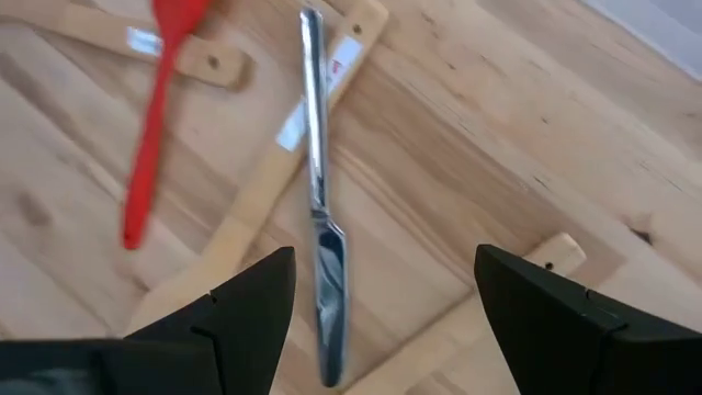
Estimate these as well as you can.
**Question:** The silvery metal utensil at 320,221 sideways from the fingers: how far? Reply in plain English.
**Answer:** Should be 0.031 meters left.

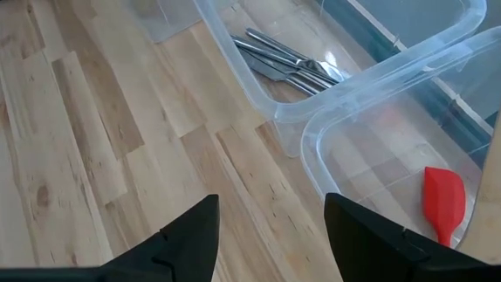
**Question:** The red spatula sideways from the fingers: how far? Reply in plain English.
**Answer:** Should be 0.190 meters right.

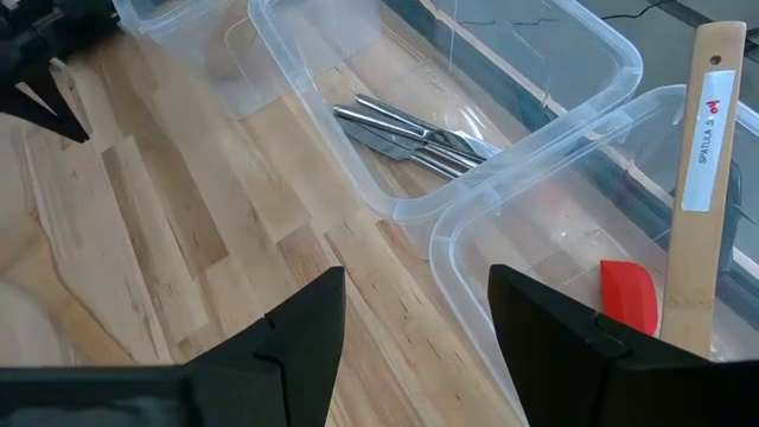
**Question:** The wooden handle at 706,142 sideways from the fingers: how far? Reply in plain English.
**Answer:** Should be 0.158 meters right.

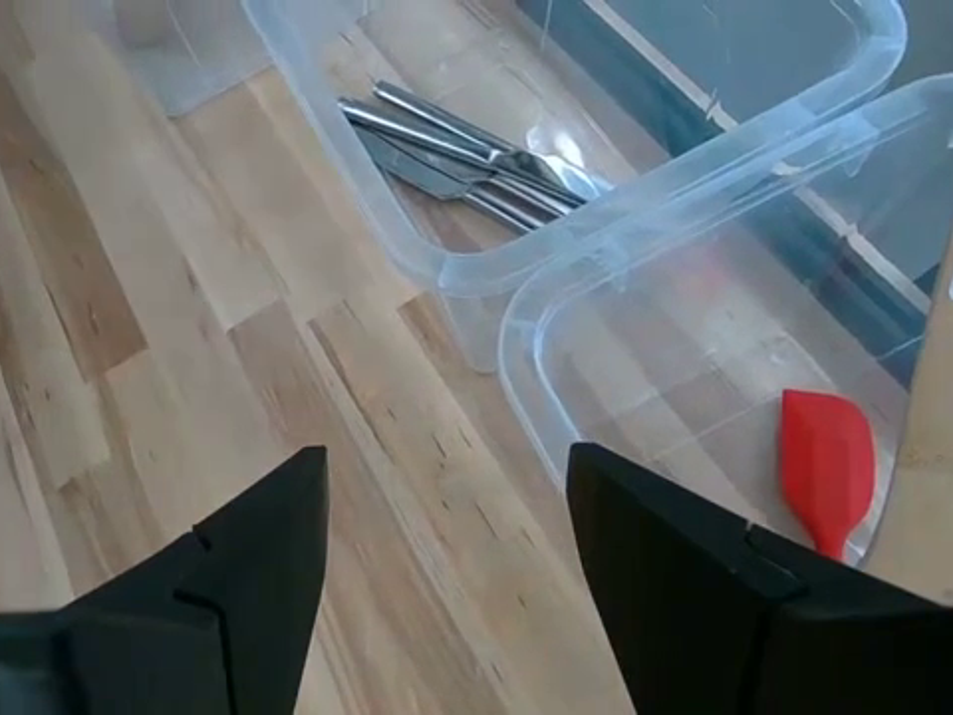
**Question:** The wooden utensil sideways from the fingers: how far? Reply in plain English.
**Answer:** Should be 0.163 meters right.

